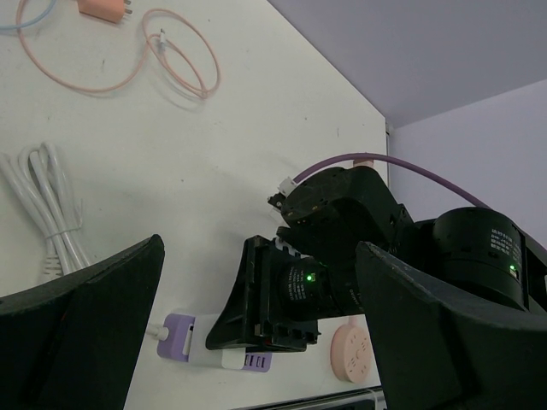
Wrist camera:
In a right-to-left scan of the image, is the plug at (103,13) met before or after the midpoint?
Answer:
After
If the gripper visits the plug at (103,13) and then comes home, is the homeward part of the trip rightward as seen from the wrist camera?
Answer:
Yes
If the gripper ignored the item closer to the image's bottom edge, which of the plug at (103,13) or the purple power strip at (173,348) would it pick?
Answer:
The plug
